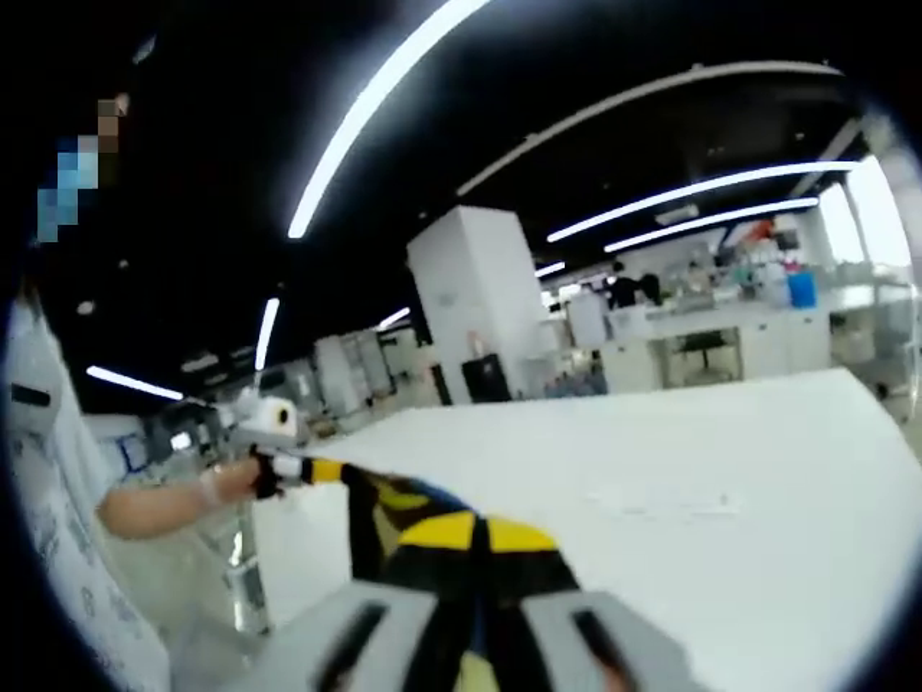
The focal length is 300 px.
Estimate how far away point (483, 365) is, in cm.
286.9
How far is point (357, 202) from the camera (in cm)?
260.2
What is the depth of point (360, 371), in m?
5.952
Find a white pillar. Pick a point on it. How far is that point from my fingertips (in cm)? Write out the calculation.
Where the fingertips would meet: pixel (499, 495), depth ~ 12.8 cm
White pillar: pixel (471, 267), depth ~ 294.1 cm
Forward = object depth - fingertip depth = 294.1 - 12.8 = 281.3 cm
Right of the fingertips ~ -3.5 cm
Down from the fingertips ~ -112.2 cm
Straight-line distance = sqrt(forward**2 + right**2 + down**2) = sqrt(281.3**2 + (-3.5)**2 + (-112.2)**2) = 302.9 cm
